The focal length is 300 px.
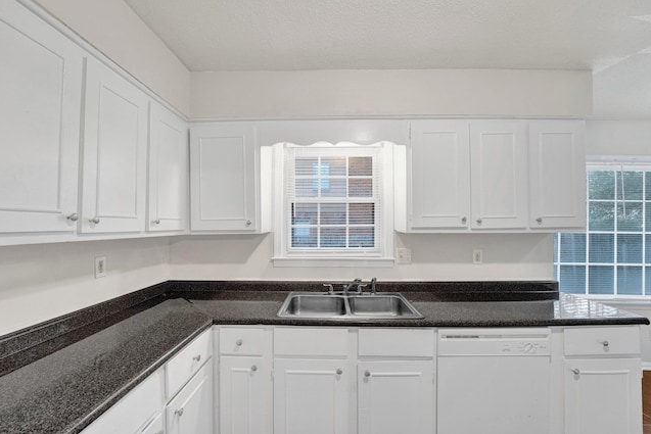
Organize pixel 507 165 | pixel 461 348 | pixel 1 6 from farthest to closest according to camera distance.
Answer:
pixel 507 165 → pixel 461 348 → pixel 1 6

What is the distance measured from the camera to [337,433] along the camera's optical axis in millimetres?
1662

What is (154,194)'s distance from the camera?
5.50 ft

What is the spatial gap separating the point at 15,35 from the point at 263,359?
5.55ft

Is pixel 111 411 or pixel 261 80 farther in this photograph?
pixel 261 80

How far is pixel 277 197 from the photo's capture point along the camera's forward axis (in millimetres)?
2406

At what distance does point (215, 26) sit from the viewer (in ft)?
5.52

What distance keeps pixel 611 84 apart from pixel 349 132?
6.92 feet

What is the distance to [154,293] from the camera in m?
2.11

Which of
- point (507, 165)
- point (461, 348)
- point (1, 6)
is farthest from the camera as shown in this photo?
point (507, 165)

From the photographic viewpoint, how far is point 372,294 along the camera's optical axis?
2.17 meters

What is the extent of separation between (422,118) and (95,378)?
7.07 ft

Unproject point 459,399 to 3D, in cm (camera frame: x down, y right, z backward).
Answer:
(102, 74, -168)

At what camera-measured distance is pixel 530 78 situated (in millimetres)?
2100

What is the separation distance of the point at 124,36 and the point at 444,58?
6.07ft

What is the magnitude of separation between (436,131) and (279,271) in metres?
1.51

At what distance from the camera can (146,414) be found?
1123 millimetres

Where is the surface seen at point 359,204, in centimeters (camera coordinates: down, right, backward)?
(-10, 27, -244)

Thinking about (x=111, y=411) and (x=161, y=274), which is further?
(x=161, y=274)

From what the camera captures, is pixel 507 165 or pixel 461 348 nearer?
pixel 461 348

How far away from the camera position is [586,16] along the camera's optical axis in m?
1.60

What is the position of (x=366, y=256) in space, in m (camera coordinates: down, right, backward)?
(0.31, 0.32, -2.34)

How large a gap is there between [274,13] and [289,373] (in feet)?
6.39
